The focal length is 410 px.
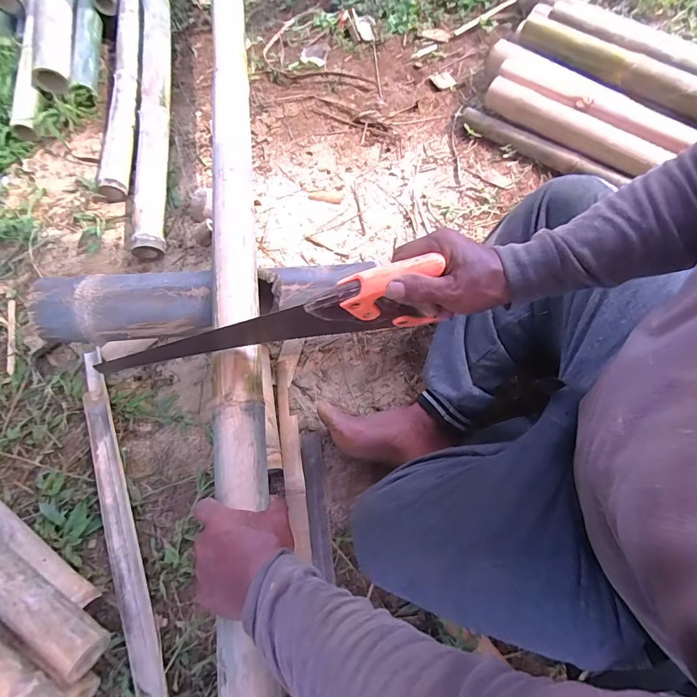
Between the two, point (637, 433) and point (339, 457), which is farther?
point (339, 457)

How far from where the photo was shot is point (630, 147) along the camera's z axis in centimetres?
79.5

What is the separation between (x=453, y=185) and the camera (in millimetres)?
878

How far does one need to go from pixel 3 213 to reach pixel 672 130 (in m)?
1.434

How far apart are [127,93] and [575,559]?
51.99 inches

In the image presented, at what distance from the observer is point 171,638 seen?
1.780 ft

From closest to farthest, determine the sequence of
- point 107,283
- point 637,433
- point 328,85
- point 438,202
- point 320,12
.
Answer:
1. point 637,433
2. point 107,283
3. point 438,202
4. point 328,85
5. point 320,12

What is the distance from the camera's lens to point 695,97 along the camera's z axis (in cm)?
78.3

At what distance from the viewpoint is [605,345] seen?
457 mm

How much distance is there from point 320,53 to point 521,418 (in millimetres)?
1105

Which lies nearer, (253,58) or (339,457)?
(339,457)

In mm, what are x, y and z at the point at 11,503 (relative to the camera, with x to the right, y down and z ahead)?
(-546, 252, 660)

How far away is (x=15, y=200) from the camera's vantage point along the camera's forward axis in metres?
0.988

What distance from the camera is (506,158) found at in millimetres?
888

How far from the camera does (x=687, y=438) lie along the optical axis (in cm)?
18.7

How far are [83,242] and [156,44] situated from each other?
55.9 centimetres

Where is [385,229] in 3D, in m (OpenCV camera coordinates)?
(0.078, -0.246, 0.845)

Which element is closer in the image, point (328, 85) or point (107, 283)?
point (107, 283)

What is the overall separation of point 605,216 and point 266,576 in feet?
1.421

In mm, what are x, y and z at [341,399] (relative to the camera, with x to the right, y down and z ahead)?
(-11, 86, 680)

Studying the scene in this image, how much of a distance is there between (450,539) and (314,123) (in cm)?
97.3

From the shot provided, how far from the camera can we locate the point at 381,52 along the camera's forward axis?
1124mm

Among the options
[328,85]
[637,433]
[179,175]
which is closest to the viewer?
[637,433]
